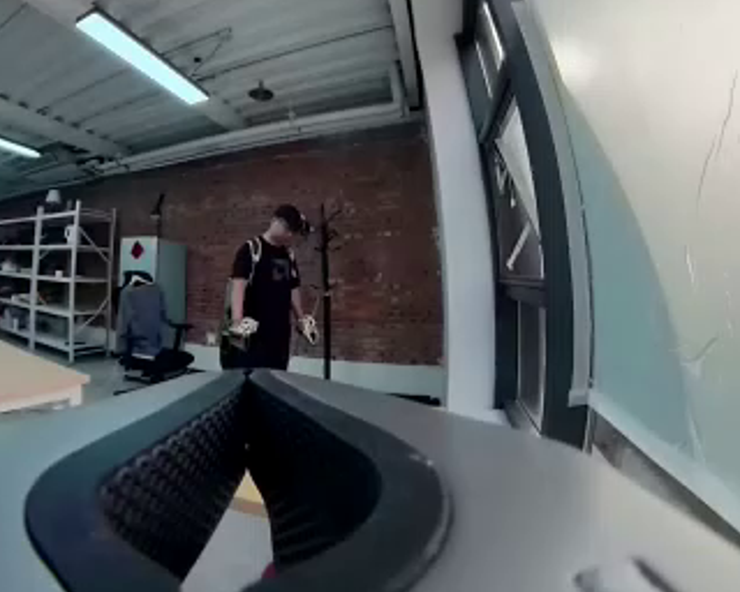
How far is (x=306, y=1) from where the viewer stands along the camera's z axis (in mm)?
1712

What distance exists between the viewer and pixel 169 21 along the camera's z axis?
1.591m

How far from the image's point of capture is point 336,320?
3.378 meters

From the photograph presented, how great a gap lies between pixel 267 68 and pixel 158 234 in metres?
2.174

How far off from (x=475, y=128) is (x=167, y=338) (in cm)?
318.6

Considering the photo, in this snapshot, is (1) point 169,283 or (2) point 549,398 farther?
(1) point 169,283

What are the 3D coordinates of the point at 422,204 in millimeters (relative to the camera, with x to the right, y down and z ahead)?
(490, -799, 3182)

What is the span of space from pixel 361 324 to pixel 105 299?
3.208 metres

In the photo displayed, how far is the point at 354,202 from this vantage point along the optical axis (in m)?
3.258

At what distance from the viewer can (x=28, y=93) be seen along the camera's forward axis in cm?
188.7

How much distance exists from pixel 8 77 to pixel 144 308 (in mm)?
2583

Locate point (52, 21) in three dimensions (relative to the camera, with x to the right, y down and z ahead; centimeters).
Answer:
(-205.0, -179.9, 118.8)

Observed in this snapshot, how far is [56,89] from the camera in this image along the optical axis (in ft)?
6.427

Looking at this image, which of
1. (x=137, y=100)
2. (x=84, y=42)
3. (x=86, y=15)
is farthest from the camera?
(x=137, y=100)

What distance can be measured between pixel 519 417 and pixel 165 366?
7.978 feet

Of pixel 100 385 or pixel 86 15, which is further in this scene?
pixel 100 385

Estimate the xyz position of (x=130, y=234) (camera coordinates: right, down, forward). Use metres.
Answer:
(-2.978, -0.661, 3.656)

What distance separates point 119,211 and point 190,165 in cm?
129.9

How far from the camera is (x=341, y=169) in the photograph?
325.4 centimetres

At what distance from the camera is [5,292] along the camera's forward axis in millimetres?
3609

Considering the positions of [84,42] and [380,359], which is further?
[380,359]

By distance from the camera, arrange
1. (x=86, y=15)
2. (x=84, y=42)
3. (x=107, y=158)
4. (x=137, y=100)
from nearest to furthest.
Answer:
(x=86, y=15)
(x=84, y=42)
(x=137, y=100)
(x=107, y=158)

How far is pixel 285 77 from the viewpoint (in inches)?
104.55
